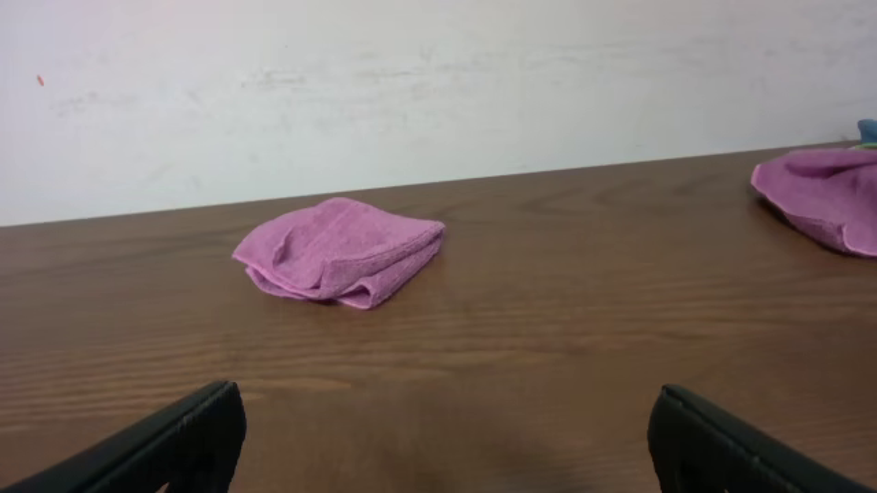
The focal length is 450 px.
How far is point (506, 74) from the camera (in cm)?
60.3
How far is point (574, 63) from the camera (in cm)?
60.6
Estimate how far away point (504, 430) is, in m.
0.284
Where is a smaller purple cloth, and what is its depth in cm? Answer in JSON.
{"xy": [366, 259], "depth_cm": 39.7}
